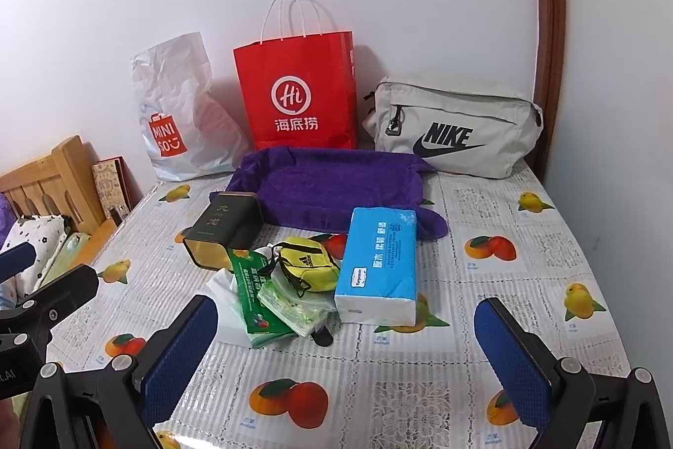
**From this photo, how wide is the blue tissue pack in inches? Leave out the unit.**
3.3

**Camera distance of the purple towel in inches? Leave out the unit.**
22.6

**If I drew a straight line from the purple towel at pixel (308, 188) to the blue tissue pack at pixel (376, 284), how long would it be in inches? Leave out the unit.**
11.9

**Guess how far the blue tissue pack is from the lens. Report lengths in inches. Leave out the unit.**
12.5

